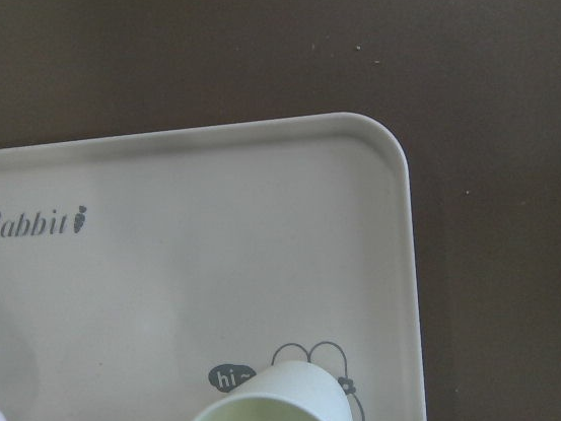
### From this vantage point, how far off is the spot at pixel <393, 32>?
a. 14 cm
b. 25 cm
b. 25 cm

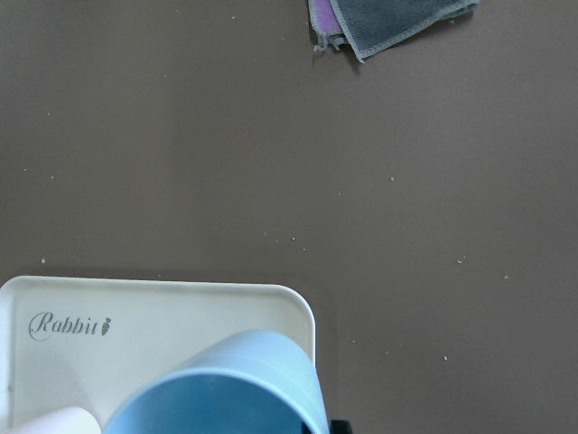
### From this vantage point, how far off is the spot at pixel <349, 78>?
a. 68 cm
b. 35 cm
b. 35 cm

